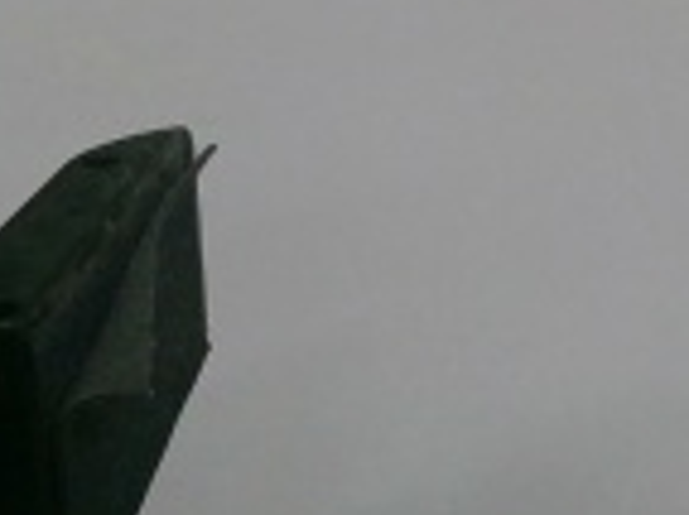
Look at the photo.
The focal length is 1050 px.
### Which one is more in the foreground, the spot at pixel (248, 469) or the spot at pixel (672, 64)? Answer in a sentence.
The nearer to the camera, of the spot at pixel (248, 469) and the spot at pixel (672, 64), is the spot at pixel (248, 469).

### From where this photo was taken, how far away is the spot at pixel (570, 257)? Answer in a sentence.
From the viewpoint of this photo, the spot at pixel (570, 257) is 0.217 m away.

### What's the z-distance of the spot at pixel (672, 310) from the camera? Answer in a sentence.
Relative to the camera, the spot at pixel (672, 310) sits at a depth of 0.209 m.

### Camera-wise, the spot at pixel (286, 151) or the spot at pixel (513, 344), which is closer? Answer in a sentence.
Looking at the spot at pixel (286, 151) and the spot at pixel (513, 344), what sits nearer the lens is the spot at pixel (513, 344).

### Find the depth of the spot at pixel (537, 291). Answer in a sentence.
The spot at pixel (537, 291) is at a depth of 0.210 m.

### How far is it from the spot at pixel (672, 310) over to the spot at pixel (570, 257)? Answer in a sentence.
The estimated distance from the spot at pixel (570, 257) to the spot at pixel (672, 310) is 0.023 m.

